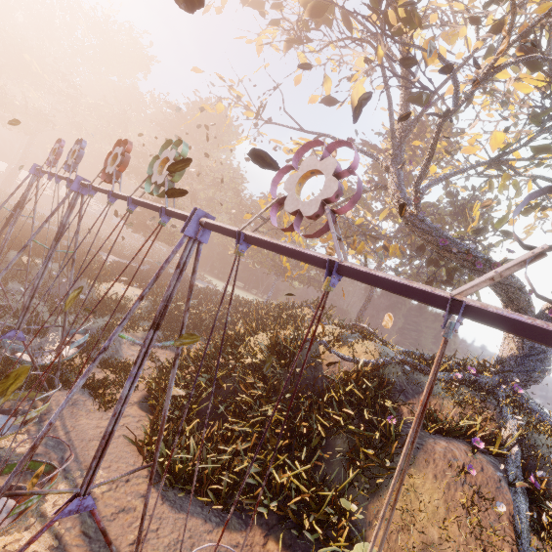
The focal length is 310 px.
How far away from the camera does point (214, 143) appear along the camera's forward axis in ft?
165

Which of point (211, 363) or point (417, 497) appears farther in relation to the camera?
point (211, 363)

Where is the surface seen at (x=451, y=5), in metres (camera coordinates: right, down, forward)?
(7.10, -10.89, 12.52)

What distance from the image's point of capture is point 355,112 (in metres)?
5.73

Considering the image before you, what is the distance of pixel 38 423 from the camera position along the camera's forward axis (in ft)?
27.9

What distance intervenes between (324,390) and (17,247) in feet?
71.8

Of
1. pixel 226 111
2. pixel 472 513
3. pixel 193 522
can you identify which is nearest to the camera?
pixel 193 522

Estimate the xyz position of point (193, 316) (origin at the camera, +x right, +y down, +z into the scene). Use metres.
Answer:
(-5.59, 2.75, 21.54)

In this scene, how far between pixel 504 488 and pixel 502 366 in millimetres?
7102

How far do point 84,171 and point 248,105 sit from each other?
7600 centimetres

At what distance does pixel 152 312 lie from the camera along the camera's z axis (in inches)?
789

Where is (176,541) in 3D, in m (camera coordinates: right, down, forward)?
(-2.03, 5.45, 6.40)

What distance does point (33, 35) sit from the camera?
1977 inches

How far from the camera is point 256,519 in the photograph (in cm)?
772

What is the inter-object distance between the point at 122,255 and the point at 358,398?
3490 cm

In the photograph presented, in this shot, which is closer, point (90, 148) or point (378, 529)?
point (378, 529)

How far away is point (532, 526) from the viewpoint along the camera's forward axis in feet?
26.5

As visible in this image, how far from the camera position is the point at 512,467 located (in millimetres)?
9161

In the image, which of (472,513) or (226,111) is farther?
(226,111)

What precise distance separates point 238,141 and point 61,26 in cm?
5131

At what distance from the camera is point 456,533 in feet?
24.1

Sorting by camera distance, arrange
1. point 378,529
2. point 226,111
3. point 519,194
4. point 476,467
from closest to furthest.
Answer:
point 378,529 < point 476,467 < point 519,194 < point 226,111

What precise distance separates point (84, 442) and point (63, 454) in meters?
0.65
